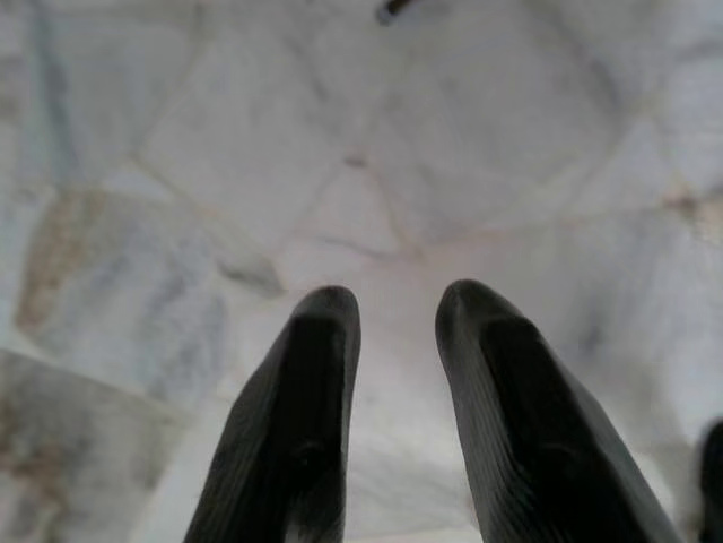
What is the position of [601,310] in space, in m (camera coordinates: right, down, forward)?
(0.330, 0.053, 0.635)

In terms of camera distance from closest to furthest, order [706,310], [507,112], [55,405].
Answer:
[706,310] < [507,112] < [55,405]

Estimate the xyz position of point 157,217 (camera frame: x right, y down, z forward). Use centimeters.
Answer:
(-36.6, -9.7, 81.5)

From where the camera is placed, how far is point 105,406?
2.713ft

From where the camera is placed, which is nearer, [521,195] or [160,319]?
[521,195]

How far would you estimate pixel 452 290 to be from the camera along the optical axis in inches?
3.78

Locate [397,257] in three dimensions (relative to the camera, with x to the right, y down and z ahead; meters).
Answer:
(0.050, -0.022, 0.701)

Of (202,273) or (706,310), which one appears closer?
(706,310)

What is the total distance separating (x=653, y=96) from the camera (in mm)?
654

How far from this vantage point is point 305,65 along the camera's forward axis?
800 millimetres

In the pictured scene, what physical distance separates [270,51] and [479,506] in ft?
2.844

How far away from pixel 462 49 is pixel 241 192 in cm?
45.1

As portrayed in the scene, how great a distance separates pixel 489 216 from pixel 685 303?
0.284 meters

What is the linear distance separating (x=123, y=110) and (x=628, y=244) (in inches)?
34.18

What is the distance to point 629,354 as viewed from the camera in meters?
0.626

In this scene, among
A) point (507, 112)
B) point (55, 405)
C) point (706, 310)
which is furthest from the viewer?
point (55, 405)

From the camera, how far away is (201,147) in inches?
31.94

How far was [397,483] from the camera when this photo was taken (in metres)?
0.680

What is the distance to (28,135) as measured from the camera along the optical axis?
0.870 meters

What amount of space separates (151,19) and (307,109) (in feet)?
1.129

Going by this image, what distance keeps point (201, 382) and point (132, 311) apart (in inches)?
7.17

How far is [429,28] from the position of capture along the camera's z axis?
2.591ft

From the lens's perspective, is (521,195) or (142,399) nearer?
(521,195)
